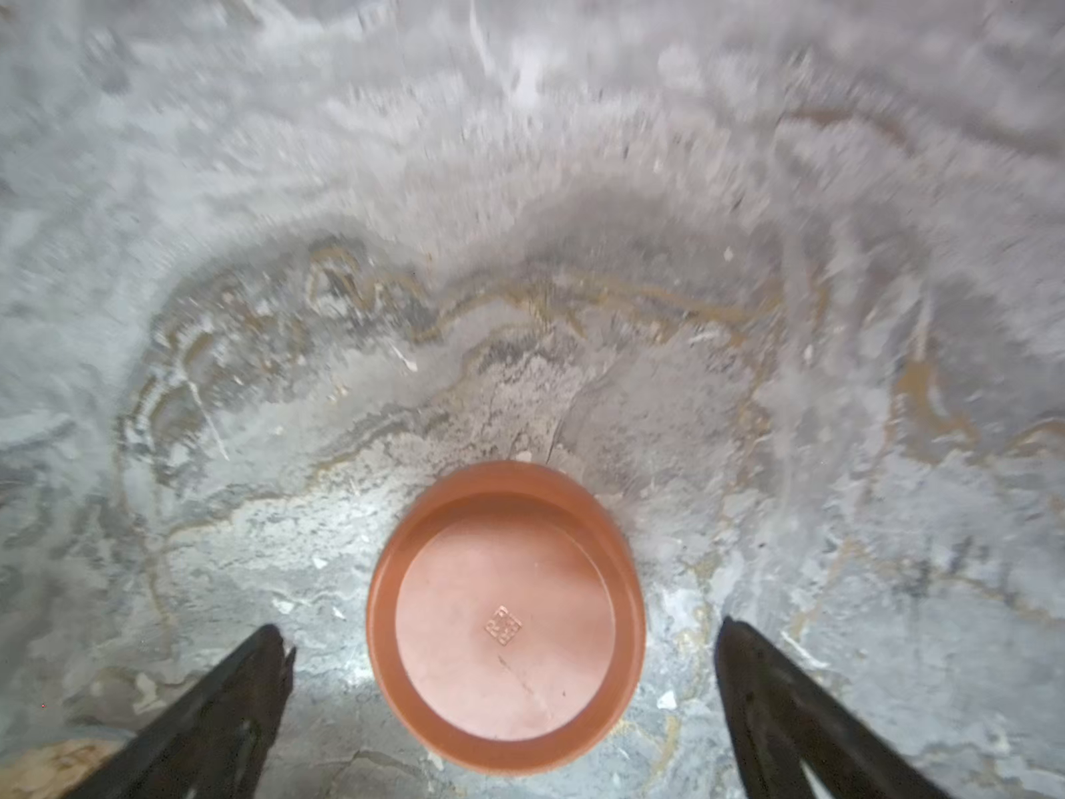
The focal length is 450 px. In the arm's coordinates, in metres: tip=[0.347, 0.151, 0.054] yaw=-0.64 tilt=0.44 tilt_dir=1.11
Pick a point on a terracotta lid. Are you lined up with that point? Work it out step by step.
Terracotta lid: at (504, 632)
Where the gripper would land: (520, 579)
Offset right in the picture ~ -0.005 m
Offset up in the picture ~ -0.015 m
Picture right, in the arm's axes = (cos(yaw), sin(yaw)) = (cos(-0.64), sin(-0.64)) = (0.802, -0.597)
Picture up, in the arm's axes = (-sin(yaw), cos(yaw)) = (0.597, 0.802)
Move = offset right * picture right + offset up * picture up = -0.005 * (0.802, -0.597) + (-0.015) * (0.597, 0.802) = (-0.013, -0.009) m
New position = tip + move = (0.347, 0.151) + (-0.013, -0.009) = (0.334, 0.142) m
Length of the move = sqrt((-0.013)**2 + (-0.009)**2) = 0.016 m
Lined up (within 0.02 m)? 0.016 < 0.02, so yes
